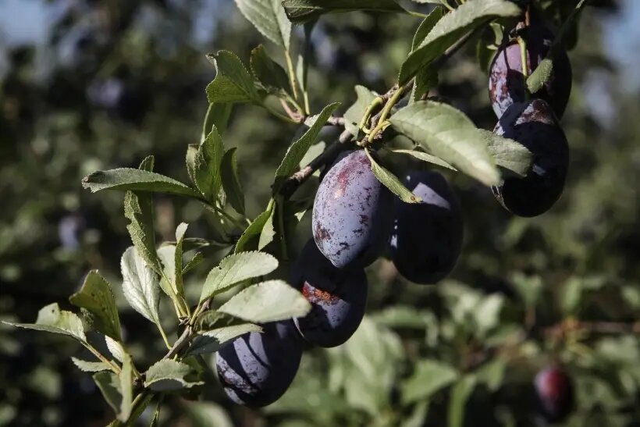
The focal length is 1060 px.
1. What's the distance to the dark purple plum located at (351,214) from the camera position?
Approx. 0.406 metres.
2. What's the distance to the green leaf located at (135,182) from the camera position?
Approx. 0.405 metres.
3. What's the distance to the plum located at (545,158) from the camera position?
Approx. 0.404 metres.
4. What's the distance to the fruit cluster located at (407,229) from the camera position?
Approx. 0.444 metres.
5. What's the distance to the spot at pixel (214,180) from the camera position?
Approx. 0.434 metres.
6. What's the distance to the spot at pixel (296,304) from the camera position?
Approx. 0.369 metres.
